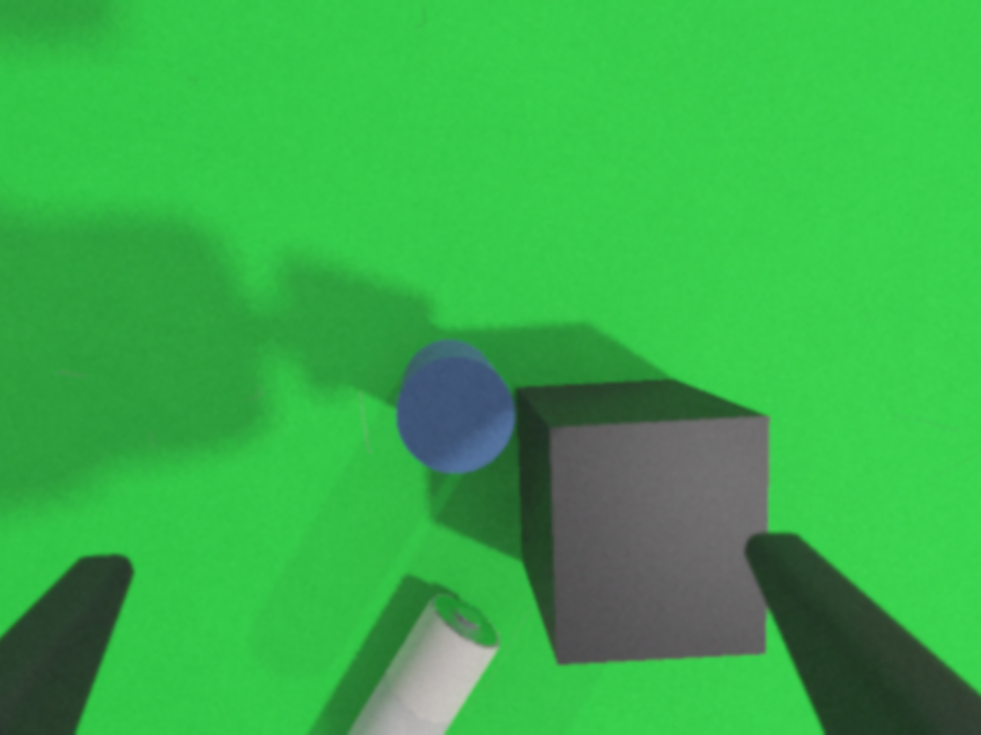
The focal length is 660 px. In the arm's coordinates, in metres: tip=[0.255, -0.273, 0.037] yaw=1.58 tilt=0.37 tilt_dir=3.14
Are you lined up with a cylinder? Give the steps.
Cylinder: at (452, 409)
Spot straight below the gripper: (434, 457)
Offset right in the image: about 0.004 m
Offset up in the image: about 0.010 m
Image right, in the arm's axes = (cos(yaw), sin(yaw)) = (cos(1.58), sin(1.58)) = (-0.009, 1.000)
Image up, in the arm's axes = (-sin(yaw), cos(yaw)) = (-1.000, -0.009)
Move = offset right * image right + offset up * image up = 0.004 * (-0.009, 1.000) + 0.010 * (-1.000, -0.009) = (-0.010, 0.004) m
Goal = tip + move = (0.255, -0.273) + (-0.010, 0.004) = (0.245, -0.269) m
Distance to move = sqrt((-0.010)^2 + 0.004^2) = 0.011 m
Lined up (within 0.02 m)? 0.011 < 0.02, so yes
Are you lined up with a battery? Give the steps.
Battery: at (432, 672)
Spot straight below the gripper: (434, 457)
Offset right in the image: about -0.002 m
Offset up in the image: about -0.060 m
Image right, in the arm's axes = (cos(yaw), sin(yaw)) = (cos(1.58), sin(1.58)) = (-0.009, 1.000)
Image up, in the arm's axes = (-sin(yaw), cos(yaw)) = (-1.000, -0.009)
Move = offset right * image right + offset up * image up = -0.002 * (-0.009, 1.000) + (-0.060) * (-1.000, -0.009) = (0.060, -0.001) m
Goal = tip + move = (0.255, -0.273) + (0.060, -0.001) = (0.315, -0.274) m
Distance to move = sqrt(0.060^2 + (-0.001)^2) = 0.060 m
Lined up (within 0.02 m)? 0.060 >= 0.02, so no
